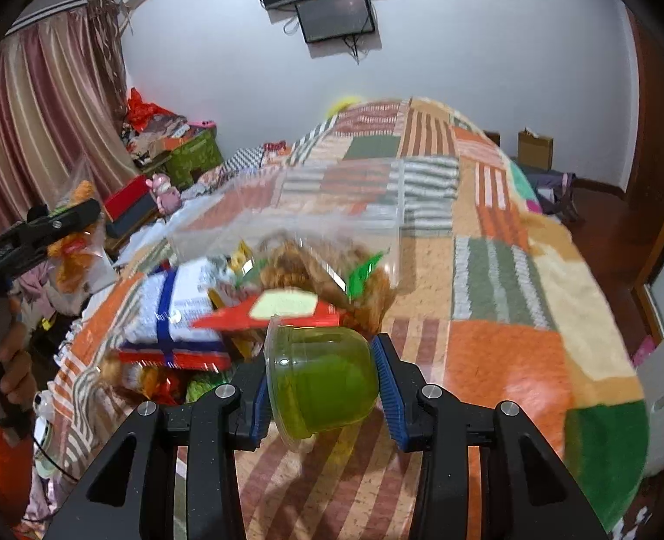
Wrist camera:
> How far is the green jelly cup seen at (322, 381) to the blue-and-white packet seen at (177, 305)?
Roughly 131 millimeters.
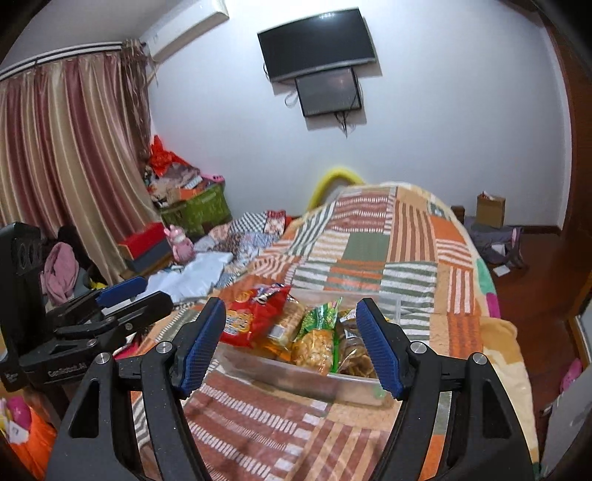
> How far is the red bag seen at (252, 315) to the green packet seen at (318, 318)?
Roughly 88 millimeters.
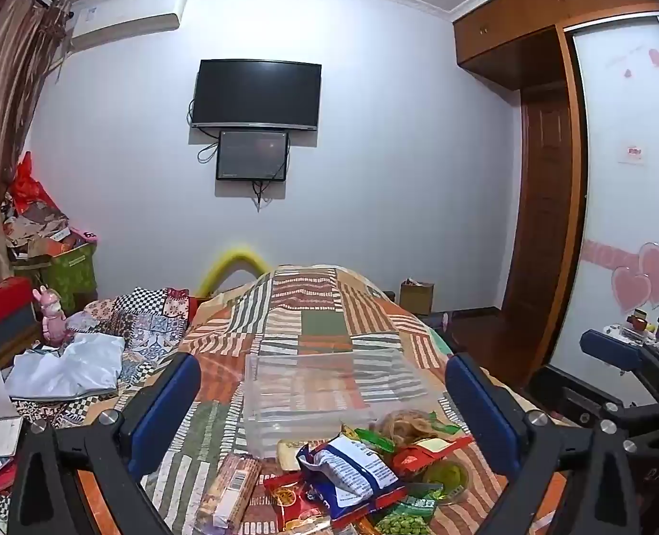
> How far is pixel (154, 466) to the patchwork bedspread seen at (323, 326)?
Roughly 642 millimeters.
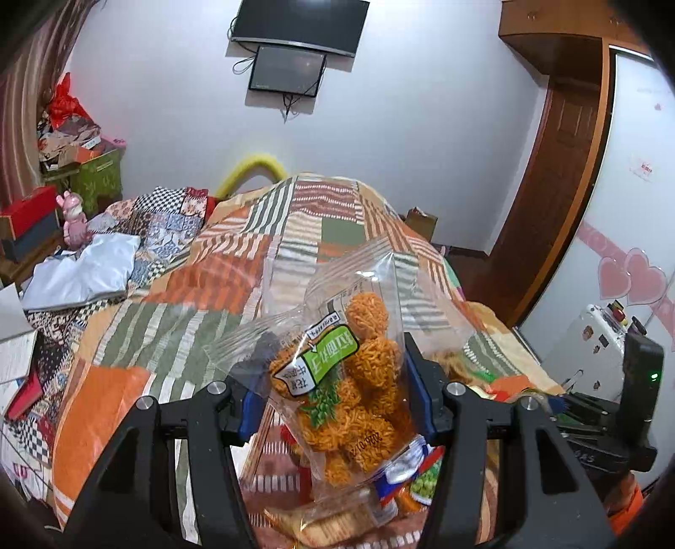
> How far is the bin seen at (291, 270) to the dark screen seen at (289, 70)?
Roughly 1288 millimeters.
